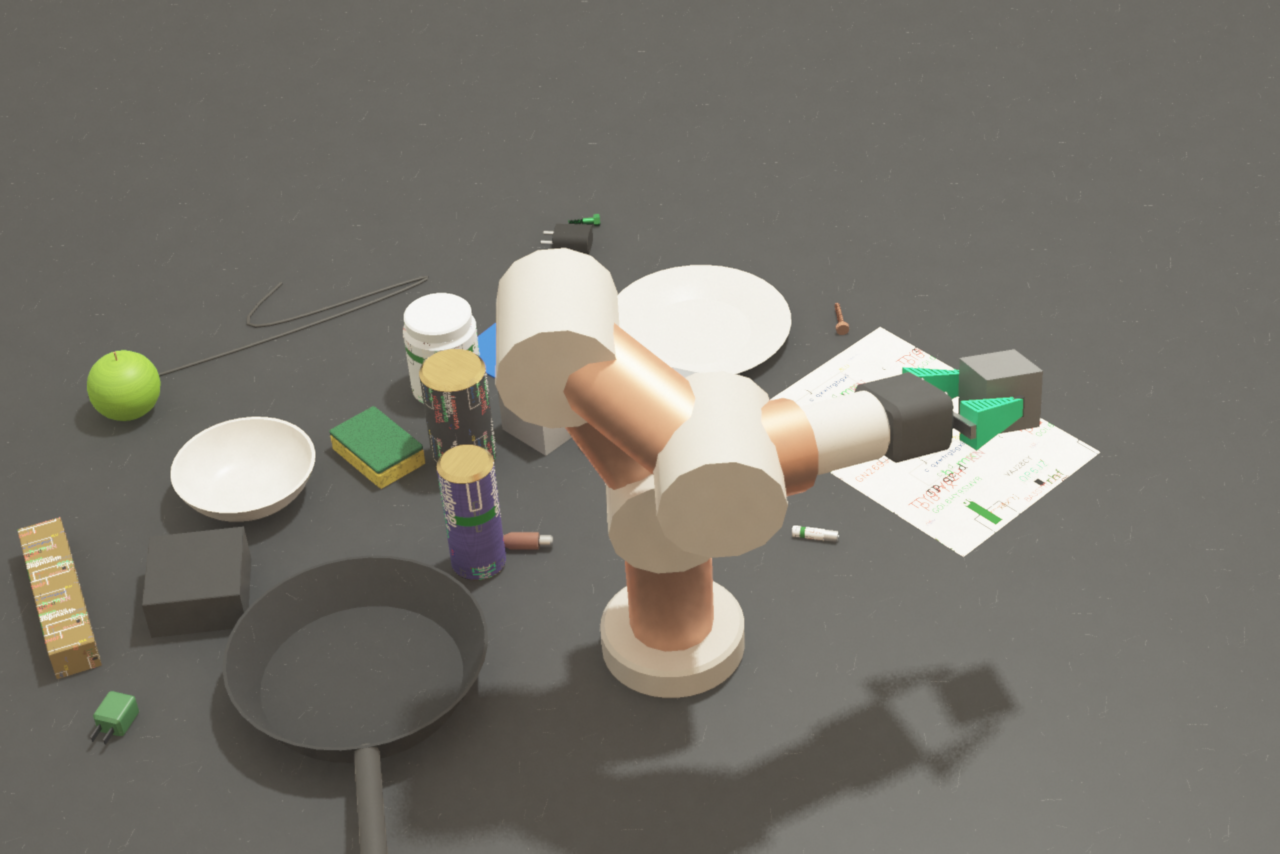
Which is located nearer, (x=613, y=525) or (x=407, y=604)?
(x=613, y=525)

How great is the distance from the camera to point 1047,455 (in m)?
2.09

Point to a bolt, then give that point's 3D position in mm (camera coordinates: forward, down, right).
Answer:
[841, 324], at (2246, -111, 218)

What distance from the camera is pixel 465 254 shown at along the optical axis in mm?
2404

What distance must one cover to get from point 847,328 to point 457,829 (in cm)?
76.2

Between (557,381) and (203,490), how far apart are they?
607 mm

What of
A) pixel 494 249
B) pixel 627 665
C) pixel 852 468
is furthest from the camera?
pixel 494 249

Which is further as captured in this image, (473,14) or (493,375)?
(473,14)

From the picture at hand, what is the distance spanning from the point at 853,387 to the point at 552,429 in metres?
0.33

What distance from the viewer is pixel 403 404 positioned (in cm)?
220.2

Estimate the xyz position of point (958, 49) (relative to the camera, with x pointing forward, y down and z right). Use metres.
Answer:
(2.697, -0.491, 0.414)

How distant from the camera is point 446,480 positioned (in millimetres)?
1913

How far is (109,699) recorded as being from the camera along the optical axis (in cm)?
187.0

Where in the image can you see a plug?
(527, 541)

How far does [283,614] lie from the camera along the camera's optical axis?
194.1 cm

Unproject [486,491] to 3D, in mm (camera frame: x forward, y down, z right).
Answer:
(1925, 60, -143)

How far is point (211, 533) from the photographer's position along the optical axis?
1998mm

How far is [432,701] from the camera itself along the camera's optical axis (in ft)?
6.15

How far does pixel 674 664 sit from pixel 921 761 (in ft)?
0.77
